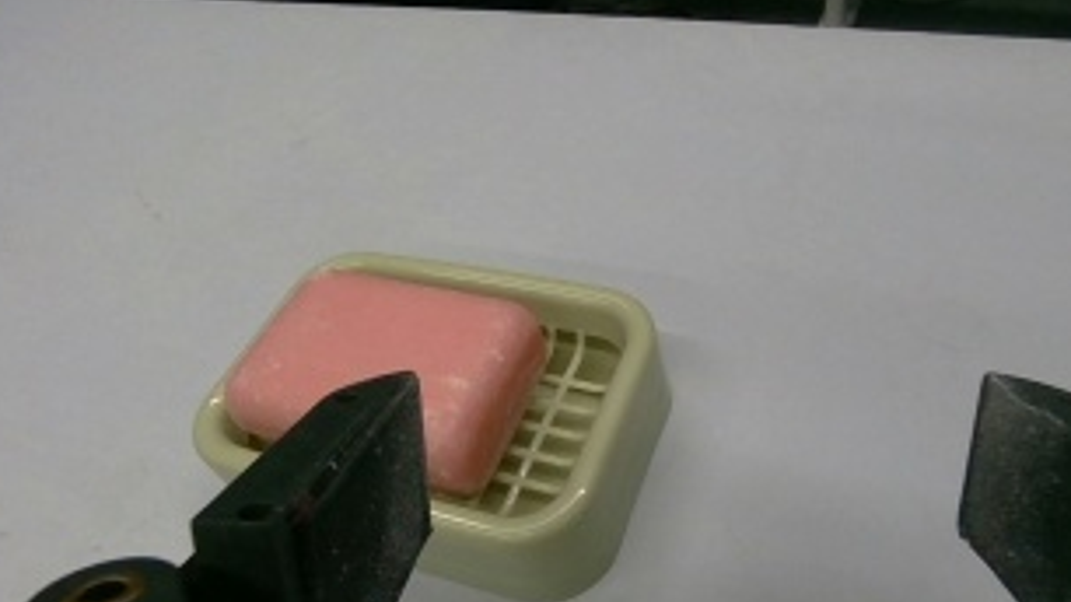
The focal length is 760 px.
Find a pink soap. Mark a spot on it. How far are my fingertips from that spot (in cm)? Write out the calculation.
Where the fingertips would meet: at (692, 435), depth ≈ 11.2 cm
Pink soap: at (362, 327), depth ≈ 20.8 cm
Ahead = object depth - fingertip depth = 20.8 - 11.2 = 9.6 cm
Right of the fingertips ≈ -8.3 cm
Down from the fingertips ≈ -2.4 cm
Distance = sqrt(ahead^2 + right^2 + down^2) = sqrt(9.6^2 + (-8.3)^2 + (-2.4)^2) = 12.9 cm
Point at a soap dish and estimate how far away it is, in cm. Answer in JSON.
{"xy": [526, 540], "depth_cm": 17.9}
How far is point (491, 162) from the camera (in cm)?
32.1
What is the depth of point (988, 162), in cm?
28.1
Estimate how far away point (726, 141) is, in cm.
30.8
